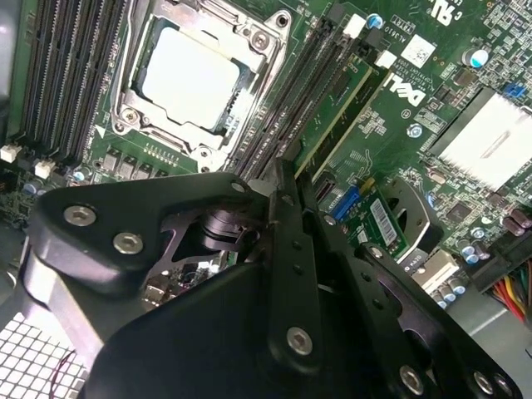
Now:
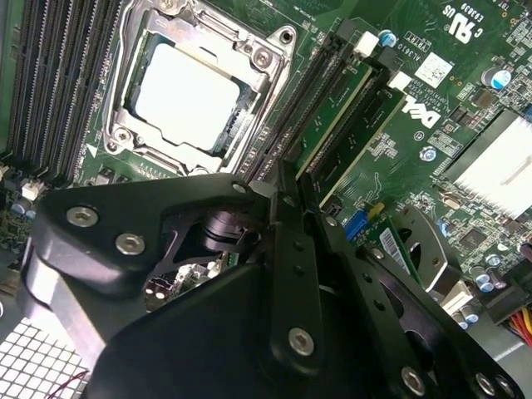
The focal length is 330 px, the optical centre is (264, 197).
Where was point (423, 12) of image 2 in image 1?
out of view
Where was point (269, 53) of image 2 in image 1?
[266, 36]
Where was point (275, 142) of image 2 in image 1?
[272, 121]
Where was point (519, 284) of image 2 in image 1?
[501, 255]
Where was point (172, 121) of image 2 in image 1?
[176, 101]
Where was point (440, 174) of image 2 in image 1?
[427, 151]
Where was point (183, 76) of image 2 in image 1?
[186, 58]
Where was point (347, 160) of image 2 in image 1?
[338, 134]
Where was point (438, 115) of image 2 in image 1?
[423, 94]
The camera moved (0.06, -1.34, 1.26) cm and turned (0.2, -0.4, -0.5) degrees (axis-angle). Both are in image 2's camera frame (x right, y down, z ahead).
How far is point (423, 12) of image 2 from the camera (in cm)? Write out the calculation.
In image 1: out of view, so can't triangulate
Estimated depth ≈ 14.0 cm
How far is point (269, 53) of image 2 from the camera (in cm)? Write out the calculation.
In image 1: (266, 36)
Lens distortion: small
Corrected for the turn = (266, 36) rotated by (-0.2, 0.4, 0.5) degrees = (270, 37)
Parallax in y = 37 - 53 = -16 px
Pixels from centre = 37 - 197 = -160 px
Depth = (focal length · move down - pixels from centre · move ahead) / parallax = (330 · (-1.34) - (-160) · 1.26) / (-16) = (-442.2 - (-201.6)) / (-16) = -240.6 / (-16) = 15.0 cm
